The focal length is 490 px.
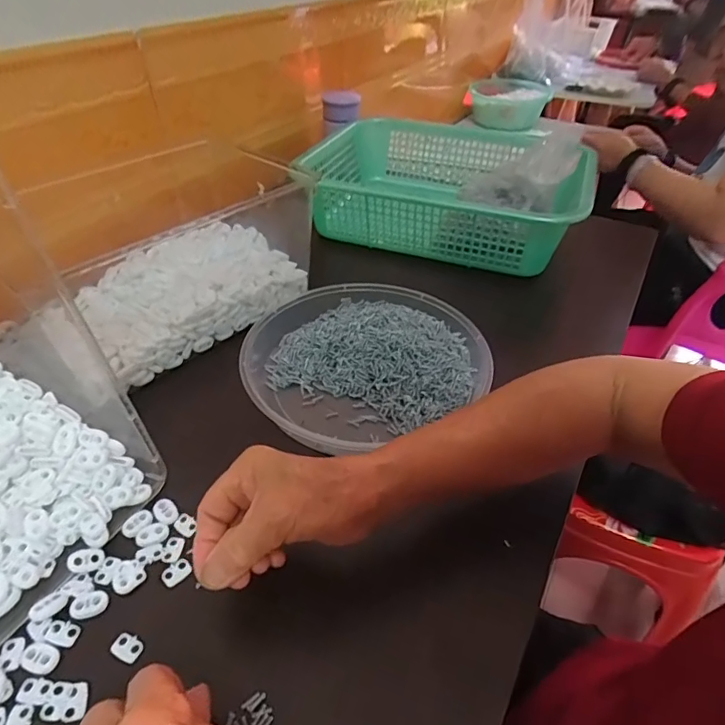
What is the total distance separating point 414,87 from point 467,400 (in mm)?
1406

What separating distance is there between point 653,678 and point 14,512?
0.415 m

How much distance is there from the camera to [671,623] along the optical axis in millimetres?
736

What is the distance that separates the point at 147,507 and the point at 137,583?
5.9 cm

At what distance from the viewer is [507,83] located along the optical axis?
157.8 cm

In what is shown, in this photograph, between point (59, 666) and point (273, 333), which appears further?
point (273, 333)

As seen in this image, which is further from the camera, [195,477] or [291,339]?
[291,339]

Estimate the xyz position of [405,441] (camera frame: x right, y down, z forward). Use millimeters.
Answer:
(27, 50, 308)

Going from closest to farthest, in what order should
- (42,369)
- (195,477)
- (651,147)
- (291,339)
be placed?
1. (42,369)
2. (195,477)
3. (291,339)
4. (651,147)

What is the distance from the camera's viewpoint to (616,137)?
101.9cm

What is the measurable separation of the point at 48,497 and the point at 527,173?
0.596 meters

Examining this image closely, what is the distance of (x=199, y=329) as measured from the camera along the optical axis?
0.501 metres

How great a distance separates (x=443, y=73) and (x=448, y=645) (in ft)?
5.290

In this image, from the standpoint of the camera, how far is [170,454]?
0.451 m

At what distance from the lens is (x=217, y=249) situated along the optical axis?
0.556 meters

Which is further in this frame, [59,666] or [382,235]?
[382,235]

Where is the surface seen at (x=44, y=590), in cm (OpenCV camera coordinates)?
(-21.4, 15.3, 32.8)

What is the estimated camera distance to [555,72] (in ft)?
5.552

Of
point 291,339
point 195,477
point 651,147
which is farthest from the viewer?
point 651,147

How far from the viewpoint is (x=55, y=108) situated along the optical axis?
540 mm

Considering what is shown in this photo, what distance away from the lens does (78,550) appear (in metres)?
0.340

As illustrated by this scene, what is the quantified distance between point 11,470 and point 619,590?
110.7 centimetres

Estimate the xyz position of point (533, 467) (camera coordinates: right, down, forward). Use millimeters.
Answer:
(117, 72, 333)
